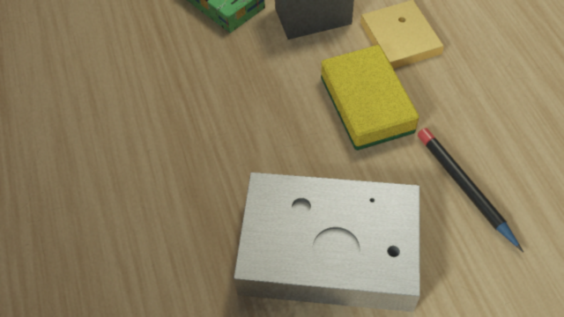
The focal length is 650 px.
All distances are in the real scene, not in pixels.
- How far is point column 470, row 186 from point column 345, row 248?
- About 0.13 m.
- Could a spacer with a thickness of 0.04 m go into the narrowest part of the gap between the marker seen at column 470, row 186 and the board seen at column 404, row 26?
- Yes.
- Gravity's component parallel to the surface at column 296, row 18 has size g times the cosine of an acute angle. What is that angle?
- About 0 deg.
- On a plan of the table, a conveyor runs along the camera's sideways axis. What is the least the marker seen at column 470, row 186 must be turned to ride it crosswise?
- About 27 deg.
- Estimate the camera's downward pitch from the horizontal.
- About 57 deg.
